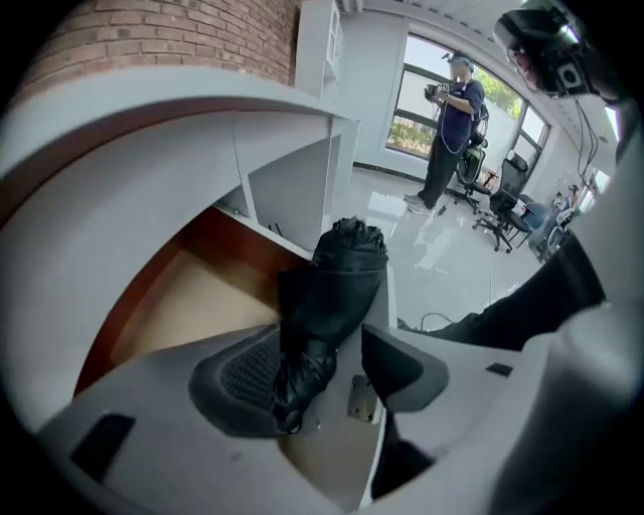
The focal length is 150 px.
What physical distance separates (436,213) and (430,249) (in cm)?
85.9

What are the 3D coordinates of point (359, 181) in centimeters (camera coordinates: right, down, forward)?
(52.2, -105.6, 207.3)

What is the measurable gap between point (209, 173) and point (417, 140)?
10.964 feet

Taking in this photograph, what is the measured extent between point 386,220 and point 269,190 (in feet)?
3.909

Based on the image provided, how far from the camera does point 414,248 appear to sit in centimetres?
123.7

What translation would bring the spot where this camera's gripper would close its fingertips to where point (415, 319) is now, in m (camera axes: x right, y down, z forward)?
(0.559, 0.358, 0.712)

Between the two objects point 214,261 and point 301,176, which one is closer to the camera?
point 214,261

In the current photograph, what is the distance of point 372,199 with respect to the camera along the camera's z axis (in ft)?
5.725

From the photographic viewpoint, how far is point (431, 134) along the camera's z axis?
1.981 meters

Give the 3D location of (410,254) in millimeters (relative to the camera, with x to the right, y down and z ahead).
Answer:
(726, 13, 1183)

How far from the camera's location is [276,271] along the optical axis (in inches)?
8.25

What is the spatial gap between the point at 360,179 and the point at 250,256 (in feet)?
7.638

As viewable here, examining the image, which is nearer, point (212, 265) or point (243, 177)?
point (243, 177)

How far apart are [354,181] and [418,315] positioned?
1.892 metres

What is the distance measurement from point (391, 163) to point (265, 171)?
102.63 inches

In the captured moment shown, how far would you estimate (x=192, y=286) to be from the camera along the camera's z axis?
17.7 centimetres

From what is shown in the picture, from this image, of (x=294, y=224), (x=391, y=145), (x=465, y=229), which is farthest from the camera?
(x=391, y=145)

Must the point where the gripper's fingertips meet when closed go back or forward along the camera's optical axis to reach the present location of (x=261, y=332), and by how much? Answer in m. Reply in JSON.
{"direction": "back", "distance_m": 0.039}

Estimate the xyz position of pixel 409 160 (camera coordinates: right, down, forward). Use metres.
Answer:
(1.538, -1.689, 2.290)

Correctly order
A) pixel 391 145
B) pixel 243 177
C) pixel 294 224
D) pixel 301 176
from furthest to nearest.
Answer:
pixel 391 145 → pixel 294 224 → pixel 301 176 → pixel 243 177

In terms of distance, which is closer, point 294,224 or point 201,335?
point 201,335

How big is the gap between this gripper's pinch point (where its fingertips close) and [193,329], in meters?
0.193

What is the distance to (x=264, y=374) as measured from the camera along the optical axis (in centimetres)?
6.8

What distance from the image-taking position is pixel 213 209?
16.5cm

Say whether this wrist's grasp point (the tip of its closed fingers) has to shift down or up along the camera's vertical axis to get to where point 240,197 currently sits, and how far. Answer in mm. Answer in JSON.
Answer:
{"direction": "up", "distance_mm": 119}

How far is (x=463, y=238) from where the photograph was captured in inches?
56.35

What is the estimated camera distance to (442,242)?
134.5 centimetres
